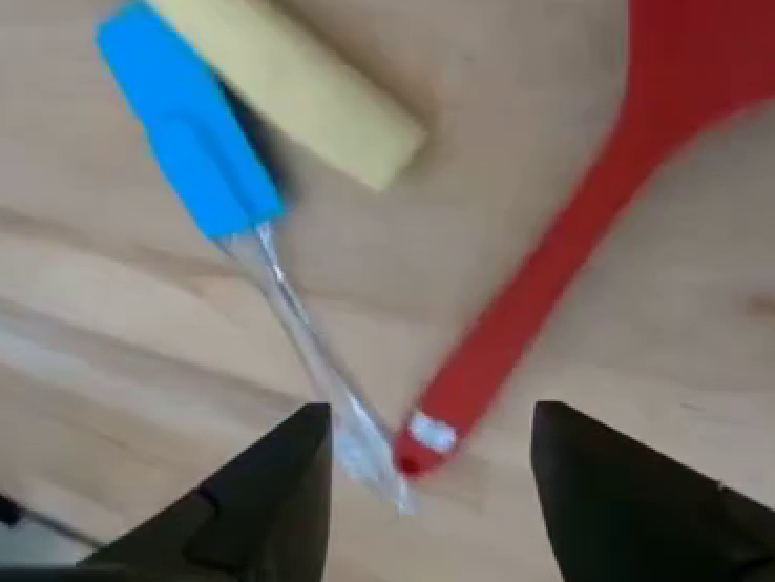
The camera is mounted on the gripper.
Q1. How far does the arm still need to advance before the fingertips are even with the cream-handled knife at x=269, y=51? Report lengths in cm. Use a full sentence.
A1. The fingertips would draw level with the cream-handled knife at x=269, y=51 after a forward move of 6 cm.

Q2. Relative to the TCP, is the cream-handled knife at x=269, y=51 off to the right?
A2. Nope

